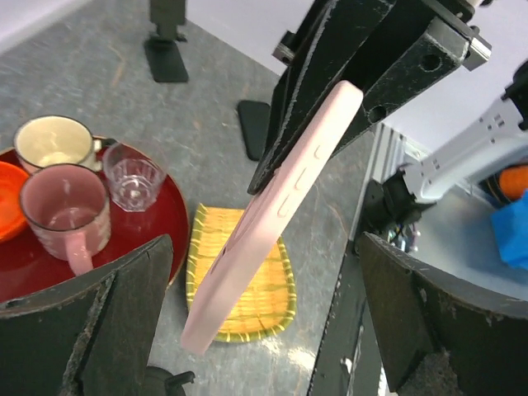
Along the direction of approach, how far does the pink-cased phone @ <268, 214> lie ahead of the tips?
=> 0.5 centimetres
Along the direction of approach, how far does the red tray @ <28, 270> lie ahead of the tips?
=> 11.4 centimetres
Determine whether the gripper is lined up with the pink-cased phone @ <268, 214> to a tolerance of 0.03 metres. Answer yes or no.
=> yes
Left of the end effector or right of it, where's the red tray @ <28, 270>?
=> left
